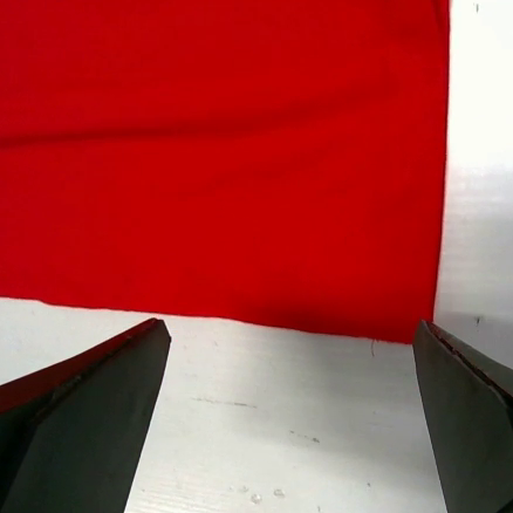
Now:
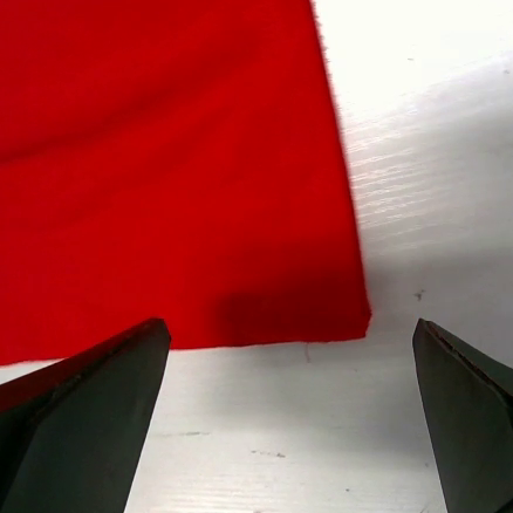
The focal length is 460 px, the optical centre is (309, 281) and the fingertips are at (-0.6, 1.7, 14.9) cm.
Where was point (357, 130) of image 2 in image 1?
[461, 173]
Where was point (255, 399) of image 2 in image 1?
[306, 383]
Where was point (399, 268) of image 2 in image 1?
[467, 293]
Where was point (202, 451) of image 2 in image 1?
[242, 423]
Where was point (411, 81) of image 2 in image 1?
out of view
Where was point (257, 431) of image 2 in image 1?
[300, 413]
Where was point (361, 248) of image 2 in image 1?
[439, 269]
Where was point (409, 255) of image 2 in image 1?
[479, 284]
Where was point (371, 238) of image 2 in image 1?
[450, 263]
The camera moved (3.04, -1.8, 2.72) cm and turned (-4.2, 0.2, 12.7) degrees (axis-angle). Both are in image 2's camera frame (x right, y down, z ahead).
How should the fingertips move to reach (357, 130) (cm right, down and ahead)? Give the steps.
In image 1: (461, 173)
Lens distortion: small
Corrected for the turn = (461, 173) rotated by (4.2, -0.2, -12.7) degrees = (431, 106)
Disparity in x = 431 - 357 = 74 px
Pixels from centre = 431 - 309 = 122 px
Depth = (focal length × move right - pixels from centre × move ahead) / disparity = (460 × 3.04 - 122 × 2.72) / 74 = (1398.4 - 331.84) / 74 = 1066.56 / 74 = 14.4 cm
Right of the camera = (x - centre x) × depth / focal length = (357 - 309) × 14.4 / 460 = 1.5 cm
Down from the camera = (y - centre y) × depth / focal length = (130 - 281) × 14.4 / 460 = -4.7 cm
Offset = (right, down, depth) - fingertips = (1.5, -4.7, 14.4) - (-0.6, 1.7, 14.9) = (2.1, -6.4, -0.5) cm
Between the fingers? no
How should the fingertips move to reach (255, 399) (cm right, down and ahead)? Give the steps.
In image 1: (306, 383)
Lens distortion: small
Corrected for the turn = (306, 383) rotated by (4.2, -0.2, -12.7) degrees = (323, 347)
Disparity in x = 323 - 255 = 68 px
Pixels from centre = 323 - 309 = 14 px
Depth = (focal length × move right - pixels from centre × move ahead) / disparity = (460 × 3.04 - 14 × 2.72) / 68 = (1398.4 - 38.08) / 68 = 1360.32 / 68 = 20.0 cm
Right of the camera = (x - centre x) × depth / focal length = (255 - 309) × 20.0 / 460 = -2.3 cm
Down from the camera = (y - centre y) × depth / focal length = (399 - 281) × 20.0 / 460 = 5.1 cm
Offset = (right, down, depth) - fingertips = (-2.3, 5.1, 20.0) - (-0.6, 1.7, 14.9) = (-1.7, 3.4, 5.1) cm
Between the fingers? no
